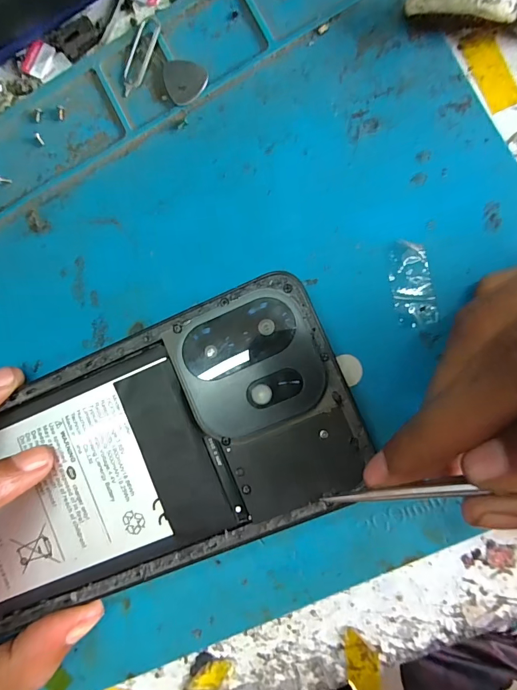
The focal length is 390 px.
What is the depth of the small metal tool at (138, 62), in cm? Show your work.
Opposite edges: (152, 19), (126, 97)
Real size across the line of sight ≈ 2.8 cm
Size in the image = sqrt((152 - 126)^2 + (97 - 19)^2) = 82 px
Distance = focal length * real size / size in the image = 390 * 2.8 / 82 = 13.3 cm
